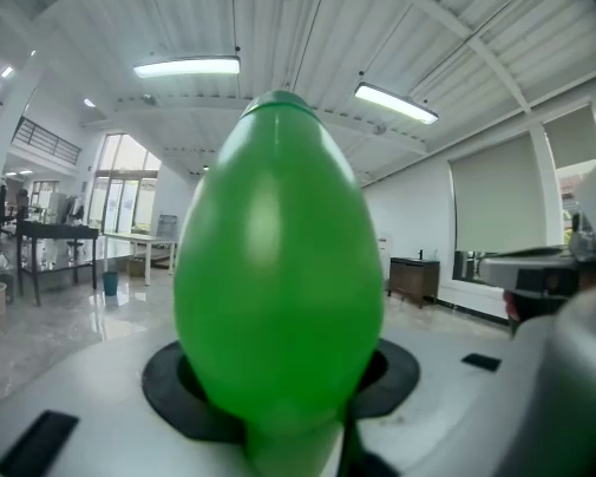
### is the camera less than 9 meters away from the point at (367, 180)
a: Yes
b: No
a

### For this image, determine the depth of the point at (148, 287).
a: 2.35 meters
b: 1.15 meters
a

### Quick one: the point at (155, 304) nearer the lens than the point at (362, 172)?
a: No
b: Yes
b

